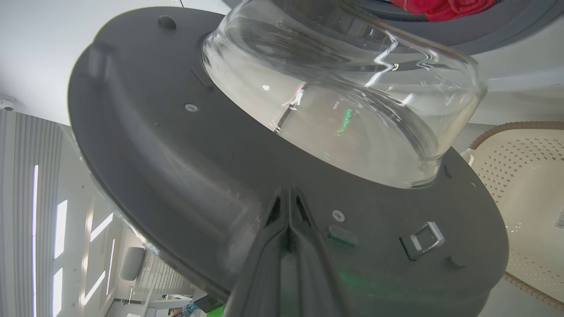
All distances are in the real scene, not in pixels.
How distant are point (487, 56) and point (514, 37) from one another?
0.157ft

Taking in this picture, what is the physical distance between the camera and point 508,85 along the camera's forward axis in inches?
11.57

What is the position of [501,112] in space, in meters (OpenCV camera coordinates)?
(0.414, -0.084, 0.382)

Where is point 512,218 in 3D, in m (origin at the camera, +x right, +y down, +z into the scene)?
(0.448, 0.120, 0.390)

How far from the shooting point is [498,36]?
24.4cm

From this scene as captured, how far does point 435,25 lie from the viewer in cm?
31.6

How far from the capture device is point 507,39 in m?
0.231

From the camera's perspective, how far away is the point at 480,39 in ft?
0.873

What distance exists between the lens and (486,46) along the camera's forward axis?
0.843ft

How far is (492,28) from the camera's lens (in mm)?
254

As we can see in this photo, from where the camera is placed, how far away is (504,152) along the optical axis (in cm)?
36.8

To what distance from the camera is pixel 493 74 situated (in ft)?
0.955

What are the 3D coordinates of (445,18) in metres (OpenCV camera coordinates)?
(0.243, -0.204, 0.303)
